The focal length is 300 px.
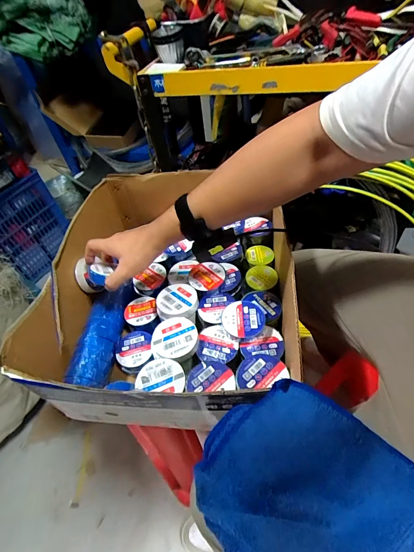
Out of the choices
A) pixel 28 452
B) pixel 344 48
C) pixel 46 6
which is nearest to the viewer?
pixel 344 48

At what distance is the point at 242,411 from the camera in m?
0.244

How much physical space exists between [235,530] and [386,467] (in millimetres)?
120

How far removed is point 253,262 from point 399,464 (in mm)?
406

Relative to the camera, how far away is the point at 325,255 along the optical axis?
55.4cm

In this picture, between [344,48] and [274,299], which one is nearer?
[274,299]

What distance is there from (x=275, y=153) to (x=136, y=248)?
8.76 inches

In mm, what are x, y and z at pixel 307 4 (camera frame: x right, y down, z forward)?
(248, -673, 735)

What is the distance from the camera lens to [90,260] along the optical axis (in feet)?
1.582

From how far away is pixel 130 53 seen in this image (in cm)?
67.6

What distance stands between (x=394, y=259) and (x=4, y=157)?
3.914ft

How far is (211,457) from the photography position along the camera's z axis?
22.8 centimetres

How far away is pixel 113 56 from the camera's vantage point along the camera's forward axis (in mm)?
667

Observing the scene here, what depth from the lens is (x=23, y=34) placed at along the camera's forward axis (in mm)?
1017

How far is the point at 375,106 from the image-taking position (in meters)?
0.248

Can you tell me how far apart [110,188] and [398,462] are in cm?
61.0

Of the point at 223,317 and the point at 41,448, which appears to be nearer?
the point at 223,317

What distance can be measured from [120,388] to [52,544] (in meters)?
0.621

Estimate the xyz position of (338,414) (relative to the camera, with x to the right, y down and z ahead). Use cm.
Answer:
(10.2, 10.7, 22.9)

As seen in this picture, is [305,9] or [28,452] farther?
[28,452]

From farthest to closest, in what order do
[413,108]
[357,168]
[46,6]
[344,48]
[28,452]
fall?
[46,6], [28,452], [344,48], [357,168], [413,108]

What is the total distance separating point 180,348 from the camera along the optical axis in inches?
17.20

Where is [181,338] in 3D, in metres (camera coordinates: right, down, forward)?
(-0.038, 0.094, 0.448)
